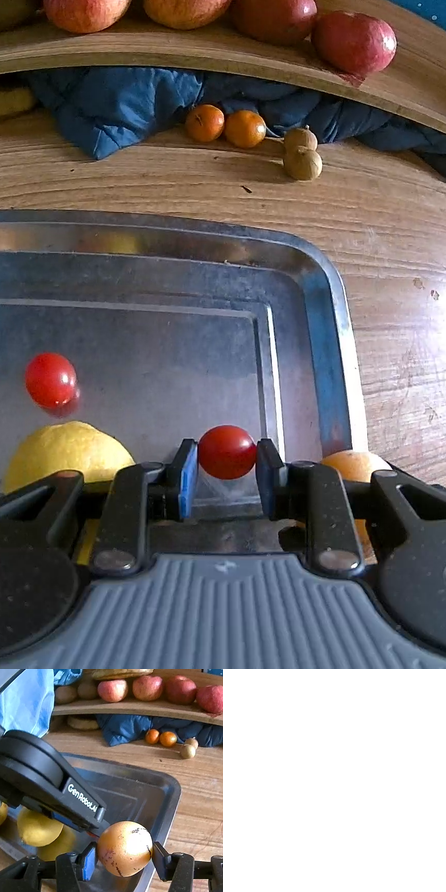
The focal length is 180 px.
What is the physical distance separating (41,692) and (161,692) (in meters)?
0.268

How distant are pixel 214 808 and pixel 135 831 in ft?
0.499

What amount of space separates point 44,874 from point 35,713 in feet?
1.302

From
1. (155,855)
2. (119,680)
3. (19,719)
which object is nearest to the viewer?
(155,855)

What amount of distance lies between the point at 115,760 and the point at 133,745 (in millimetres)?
56

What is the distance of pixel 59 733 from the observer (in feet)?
1.470

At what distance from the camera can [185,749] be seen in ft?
0.956

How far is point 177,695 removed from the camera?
1.040 feet

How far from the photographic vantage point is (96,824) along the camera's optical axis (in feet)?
0.371

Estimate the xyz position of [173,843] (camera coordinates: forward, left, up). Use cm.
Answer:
(19.0, -7.0, -7.0)

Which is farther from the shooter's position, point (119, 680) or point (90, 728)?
point (90, 728)

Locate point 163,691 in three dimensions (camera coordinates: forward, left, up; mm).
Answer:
(342, -104, 191)

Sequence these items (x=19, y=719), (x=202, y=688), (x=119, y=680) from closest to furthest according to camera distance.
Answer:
(x=202, y=688) → (x=119, y=680) → (x=19, y=719)

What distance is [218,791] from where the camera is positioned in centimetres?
23.6

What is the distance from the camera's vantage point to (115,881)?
0.165m

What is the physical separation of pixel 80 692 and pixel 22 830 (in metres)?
0.351

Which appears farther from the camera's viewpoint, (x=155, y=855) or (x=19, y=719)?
(x=19, y=719)

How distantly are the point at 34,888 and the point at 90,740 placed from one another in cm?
35.8

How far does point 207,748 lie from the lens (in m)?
0.320

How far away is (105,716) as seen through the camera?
0.381m

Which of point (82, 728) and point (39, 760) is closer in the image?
point (39, 760)

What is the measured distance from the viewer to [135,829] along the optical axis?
12.5 cm

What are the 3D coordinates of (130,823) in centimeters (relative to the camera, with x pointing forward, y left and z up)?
(12.9, -1.3, -3.1)
